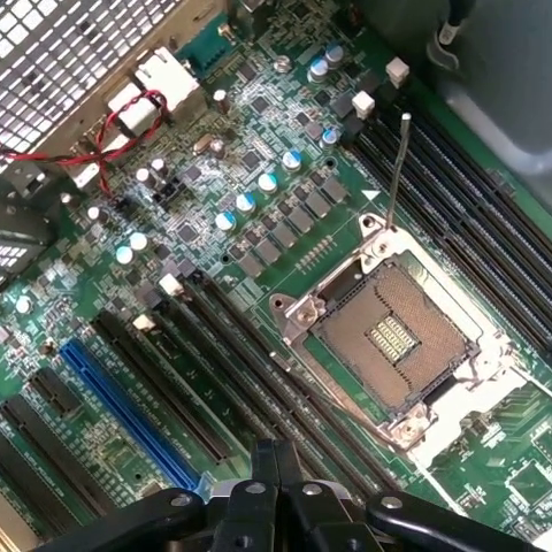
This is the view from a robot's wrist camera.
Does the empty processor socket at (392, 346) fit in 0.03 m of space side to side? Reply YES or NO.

NO.

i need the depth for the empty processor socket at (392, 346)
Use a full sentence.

From where the picture was taken, the empty processor socket at (392, 346) is about 21.1 cm away.

